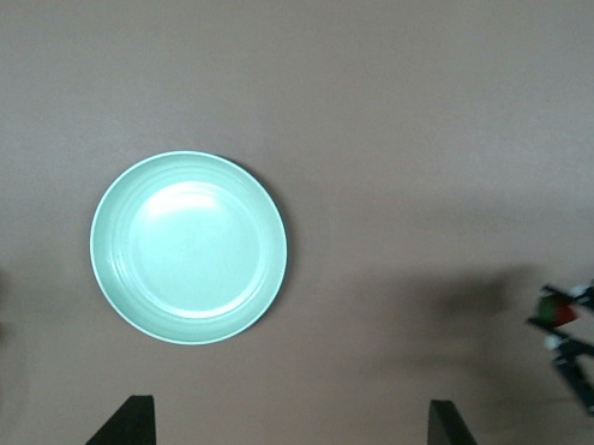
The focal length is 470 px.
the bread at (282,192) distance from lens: not in the image
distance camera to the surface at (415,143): 0.48 m
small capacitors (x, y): not in view
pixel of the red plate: no red plate in view
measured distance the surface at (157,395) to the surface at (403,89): 0.43 m
